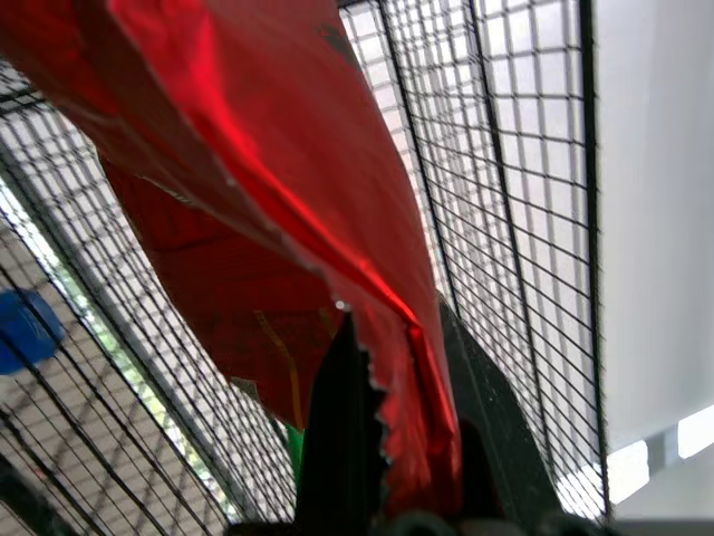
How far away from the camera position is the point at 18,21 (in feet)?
0.285

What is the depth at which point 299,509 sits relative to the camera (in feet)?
0.209

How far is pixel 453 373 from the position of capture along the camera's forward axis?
7.2 centimetres

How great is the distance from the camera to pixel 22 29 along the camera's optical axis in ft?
0.278

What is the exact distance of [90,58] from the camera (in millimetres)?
75

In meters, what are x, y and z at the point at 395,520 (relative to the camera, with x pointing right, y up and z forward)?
(0.005, -0.032, 0.056)

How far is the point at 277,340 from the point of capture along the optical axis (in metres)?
0.139

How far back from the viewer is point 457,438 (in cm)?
6.6

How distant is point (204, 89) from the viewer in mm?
68

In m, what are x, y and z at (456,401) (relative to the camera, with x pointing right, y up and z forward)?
(0.016, -0.021, 0.069)

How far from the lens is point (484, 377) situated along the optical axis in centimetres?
7.5
